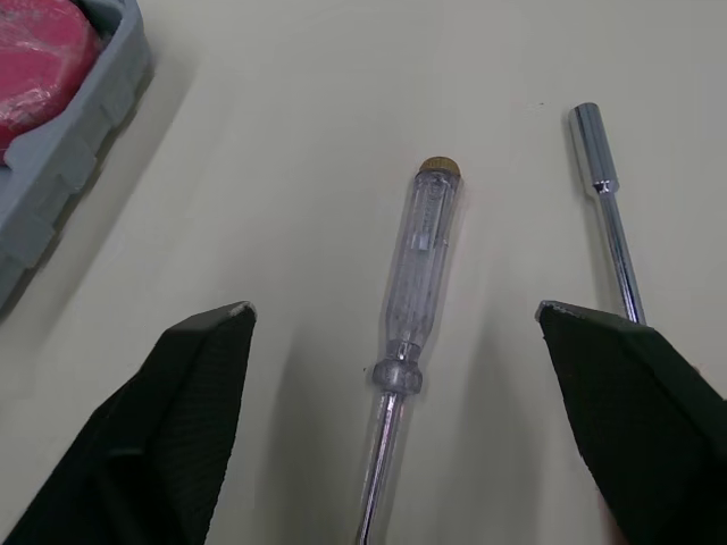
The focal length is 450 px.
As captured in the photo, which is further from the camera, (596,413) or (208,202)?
(208,202)

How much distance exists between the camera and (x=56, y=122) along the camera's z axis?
0.407 feet

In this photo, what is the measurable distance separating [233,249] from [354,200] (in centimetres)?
3.9

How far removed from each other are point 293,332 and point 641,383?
3.15 inches

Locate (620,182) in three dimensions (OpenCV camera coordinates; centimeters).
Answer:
(8.0, -2.9, 13.9)

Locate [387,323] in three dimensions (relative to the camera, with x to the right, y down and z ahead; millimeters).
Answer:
(6, 13, 121)

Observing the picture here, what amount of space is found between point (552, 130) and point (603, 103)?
0.023 m

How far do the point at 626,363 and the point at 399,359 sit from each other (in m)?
0.057

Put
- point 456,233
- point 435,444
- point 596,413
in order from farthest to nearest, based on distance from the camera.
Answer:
point 456,233
point 435,444
point 596,413

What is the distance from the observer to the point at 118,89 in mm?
136

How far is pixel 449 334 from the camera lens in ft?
0.395

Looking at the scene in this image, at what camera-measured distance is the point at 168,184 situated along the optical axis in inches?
5.33

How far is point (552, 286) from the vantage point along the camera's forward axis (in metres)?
0.126

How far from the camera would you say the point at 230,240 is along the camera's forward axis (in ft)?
0.424

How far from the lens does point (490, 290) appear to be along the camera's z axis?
12.5 centimetres

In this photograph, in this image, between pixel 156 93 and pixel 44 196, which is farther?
pixel 156 93

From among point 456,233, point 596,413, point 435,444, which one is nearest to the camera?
point 596,413

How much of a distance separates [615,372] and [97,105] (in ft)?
0.486

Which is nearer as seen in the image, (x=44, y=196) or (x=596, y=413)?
(x=596, y=413)

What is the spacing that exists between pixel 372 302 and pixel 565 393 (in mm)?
53

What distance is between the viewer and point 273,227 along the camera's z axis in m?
0.131

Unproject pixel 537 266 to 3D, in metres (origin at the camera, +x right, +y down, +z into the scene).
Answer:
(0.049, -0.003, 0.128)

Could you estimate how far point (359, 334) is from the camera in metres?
0.119
